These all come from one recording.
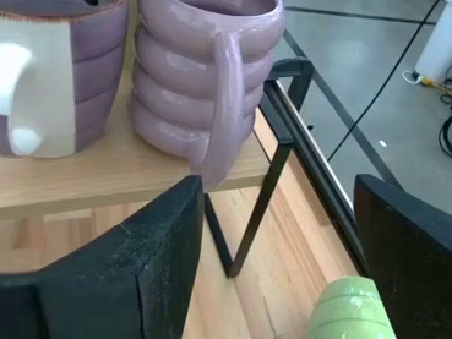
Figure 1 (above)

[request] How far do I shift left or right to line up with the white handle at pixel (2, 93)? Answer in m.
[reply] left by 0.114
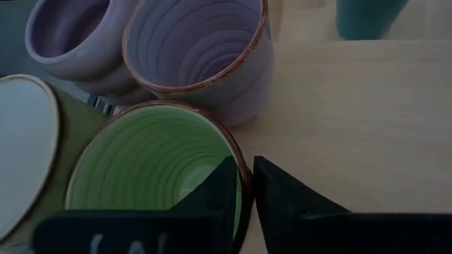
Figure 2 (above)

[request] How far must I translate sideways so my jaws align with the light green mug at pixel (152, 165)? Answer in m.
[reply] left by 0.059
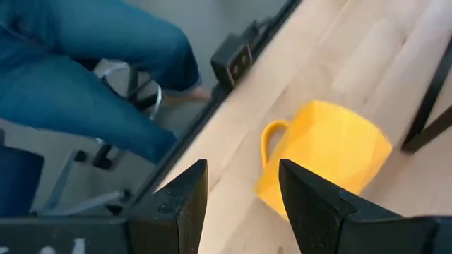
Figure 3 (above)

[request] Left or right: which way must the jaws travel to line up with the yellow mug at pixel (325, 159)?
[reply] right
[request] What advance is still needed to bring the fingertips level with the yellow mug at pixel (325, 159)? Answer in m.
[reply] 0.061
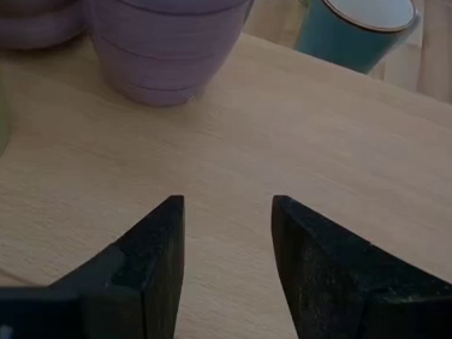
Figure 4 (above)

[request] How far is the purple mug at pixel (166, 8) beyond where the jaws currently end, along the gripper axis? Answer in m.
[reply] 0.066
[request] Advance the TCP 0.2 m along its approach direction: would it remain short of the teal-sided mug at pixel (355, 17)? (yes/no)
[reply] yes
